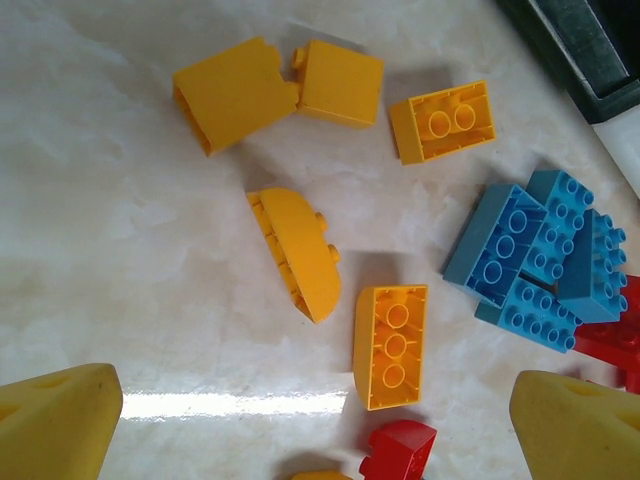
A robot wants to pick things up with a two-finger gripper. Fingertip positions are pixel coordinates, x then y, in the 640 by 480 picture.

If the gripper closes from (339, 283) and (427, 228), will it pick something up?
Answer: No

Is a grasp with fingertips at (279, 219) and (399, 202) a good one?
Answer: No

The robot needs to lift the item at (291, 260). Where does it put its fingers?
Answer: [[253, 265], [336, 224]]

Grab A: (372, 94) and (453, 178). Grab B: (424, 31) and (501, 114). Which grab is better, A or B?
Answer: A

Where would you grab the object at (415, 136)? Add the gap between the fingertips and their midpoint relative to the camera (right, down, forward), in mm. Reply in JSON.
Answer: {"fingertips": [[422, 75], [443, 174]], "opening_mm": 54, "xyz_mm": [65, -64, 213]}

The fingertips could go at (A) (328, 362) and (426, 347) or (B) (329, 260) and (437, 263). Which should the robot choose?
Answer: A

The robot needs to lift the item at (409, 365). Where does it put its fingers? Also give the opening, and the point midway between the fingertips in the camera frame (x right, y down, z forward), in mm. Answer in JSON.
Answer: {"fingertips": [[316, 365], [437, 340]], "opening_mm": 75, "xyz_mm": [37, 60, 217]}

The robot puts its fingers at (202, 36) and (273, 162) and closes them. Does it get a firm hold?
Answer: Yes

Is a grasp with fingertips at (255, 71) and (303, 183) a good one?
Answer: No

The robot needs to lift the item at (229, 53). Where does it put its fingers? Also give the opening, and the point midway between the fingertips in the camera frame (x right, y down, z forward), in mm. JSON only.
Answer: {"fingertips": [[202, 45], [263, 159]], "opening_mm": 54, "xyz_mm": [-35, -62, 175]}

